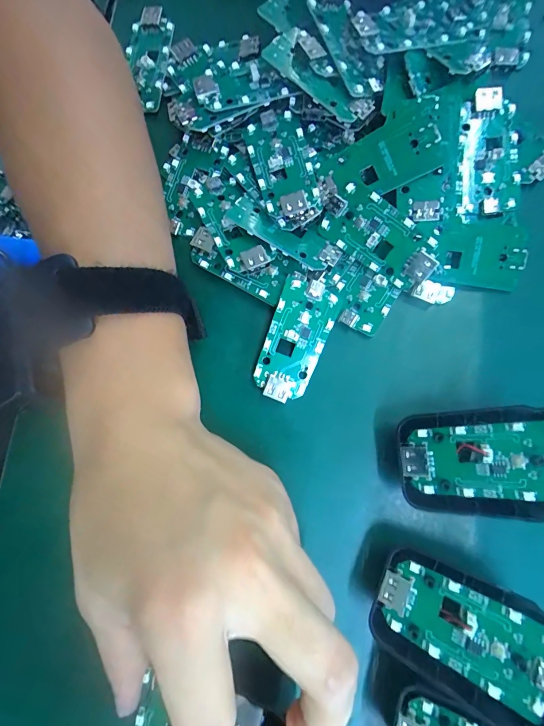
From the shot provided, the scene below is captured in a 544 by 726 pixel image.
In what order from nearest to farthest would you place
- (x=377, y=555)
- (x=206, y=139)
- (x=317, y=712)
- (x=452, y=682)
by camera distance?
1. (x=317, y=712)
2. (x=452, y=682)
3. (x=377, y=555)
4. (x=206, y=139)

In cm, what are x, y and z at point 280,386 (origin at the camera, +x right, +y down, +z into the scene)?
(0.4, 1.2, 18.5)

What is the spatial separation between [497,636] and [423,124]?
0.769ft

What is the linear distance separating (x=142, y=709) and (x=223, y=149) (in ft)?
0.91

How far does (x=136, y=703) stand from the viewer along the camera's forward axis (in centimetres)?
14.9

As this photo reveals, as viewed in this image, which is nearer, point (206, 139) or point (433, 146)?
point (433, 146)

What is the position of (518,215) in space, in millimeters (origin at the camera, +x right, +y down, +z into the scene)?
(133, -79, 189)

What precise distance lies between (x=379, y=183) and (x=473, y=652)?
21.7cm

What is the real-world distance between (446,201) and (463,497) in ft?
0.49

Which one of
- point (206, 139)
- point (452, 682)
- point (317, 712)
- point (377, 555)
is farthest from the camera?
point (206, 139)

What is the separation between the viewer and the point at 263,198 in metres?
0.19

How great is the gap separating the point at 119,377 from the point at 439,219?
176mm

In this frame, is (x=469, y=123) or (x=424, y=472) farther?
(x=469, y=123)

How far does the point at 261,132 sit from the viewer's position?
0.650 feet

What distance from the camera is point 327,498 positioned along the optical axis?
0.622 ft

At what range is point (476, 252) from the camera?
18.6cm

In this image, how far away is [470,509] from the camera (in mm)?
150

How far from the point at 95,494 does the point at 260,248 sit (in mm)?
138

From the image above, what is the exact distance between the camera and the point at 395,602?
154 millimetres

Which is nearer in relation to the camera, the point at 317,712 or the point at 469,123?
the point at 317,712

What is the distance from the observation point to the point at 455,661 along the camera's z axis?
14.2 cm

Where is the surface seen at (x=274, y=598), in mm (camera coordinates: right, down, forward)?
(1, 76, 113)

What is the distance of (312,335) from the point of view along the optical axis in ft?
0.62
